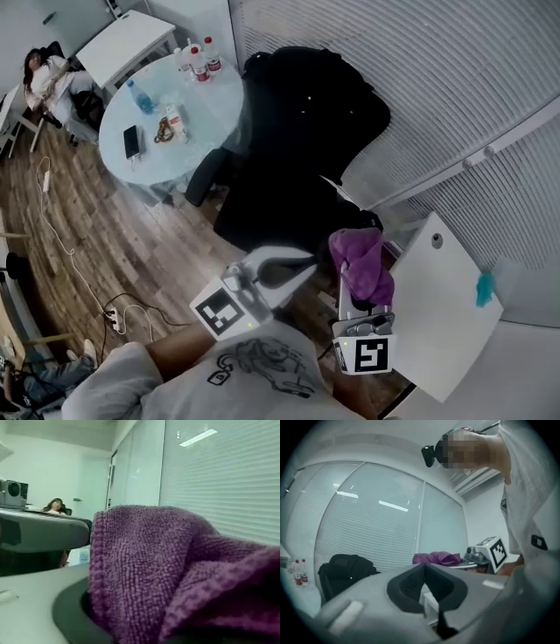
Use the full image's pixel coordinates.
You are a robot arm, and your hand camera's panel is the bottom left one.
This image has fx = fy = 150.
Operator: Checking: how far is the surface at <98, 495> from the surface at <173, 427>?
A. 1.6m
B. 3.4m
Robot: B
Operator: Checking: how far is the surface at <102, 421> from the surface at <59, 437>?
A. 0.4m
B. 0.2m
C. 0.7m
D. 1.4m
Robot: D
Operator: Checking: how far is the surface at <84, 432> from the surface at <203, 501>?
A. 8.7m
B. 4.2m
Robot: B
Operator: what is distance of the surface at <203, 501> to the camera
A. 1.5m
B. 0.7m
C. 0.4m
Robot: B
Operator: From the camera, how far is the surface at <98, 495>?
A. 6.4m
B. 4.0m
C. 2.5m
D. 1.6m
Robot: B
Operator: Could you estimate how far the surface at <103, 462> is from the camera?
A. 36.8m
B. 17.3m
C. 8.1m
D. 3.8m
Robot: D
